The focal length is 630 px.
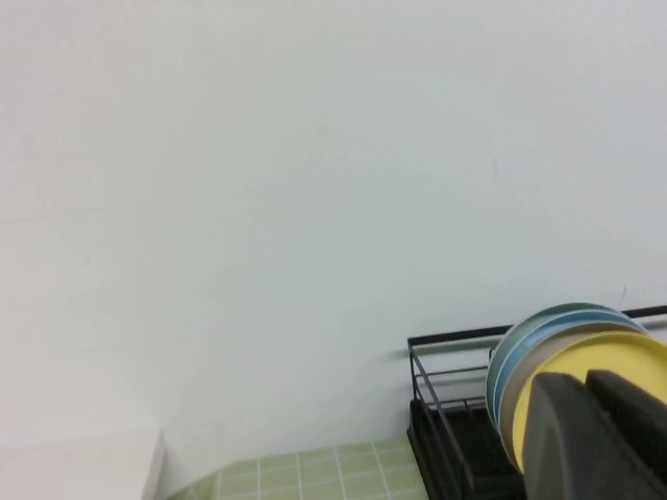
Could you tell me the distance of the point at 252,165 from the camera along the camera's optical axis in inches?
27.19

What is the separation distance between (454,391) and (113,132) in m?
0.523

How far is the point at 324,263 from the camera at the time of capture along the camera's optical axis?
2.424ft

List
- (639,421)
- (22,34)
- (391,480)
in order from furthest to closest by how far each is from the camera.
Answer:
1. (391,480)
2. (22,34)
3. (639,421)

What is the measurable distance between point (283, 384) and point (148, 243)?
245mm

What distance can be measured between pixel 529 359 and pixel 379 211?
0.231 meters

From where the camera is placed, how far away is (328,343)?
77.8cm

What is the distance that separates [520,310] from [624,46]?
32.5 centimetres

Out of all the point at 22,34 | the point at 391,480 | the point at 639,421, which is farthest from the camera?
the point at 391,480

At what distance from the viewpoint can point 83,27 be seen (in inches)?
24.63

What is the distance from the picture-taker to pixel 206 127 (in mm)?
671

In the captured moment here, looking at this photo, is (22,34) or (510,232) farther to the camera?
(510,232)

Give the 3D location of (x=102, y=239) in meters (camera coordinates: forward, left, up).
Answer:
(0.697, 0.250, 0.022)

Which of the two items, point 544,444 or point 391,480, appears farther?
point 391,480

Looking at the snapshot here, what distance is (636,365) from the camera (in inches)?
24.73

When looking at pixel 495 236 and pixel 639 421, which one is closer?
pixel 639 421

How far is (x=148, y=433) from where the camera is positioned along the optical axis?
0.795 m

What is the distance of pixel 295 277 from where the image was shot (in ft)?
2.431

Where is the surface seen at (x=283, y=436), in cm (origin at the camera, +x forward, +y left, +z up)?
(81.7, 5.9, -23.1)

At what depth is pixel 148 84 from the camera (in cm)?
65.0

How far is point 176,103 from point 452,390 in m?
0.493

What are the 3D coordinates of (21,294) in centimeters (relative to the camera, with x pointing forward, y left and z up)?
(71.0, 34.5, -3.9)

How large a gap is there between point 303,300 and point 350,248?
0.280 feet
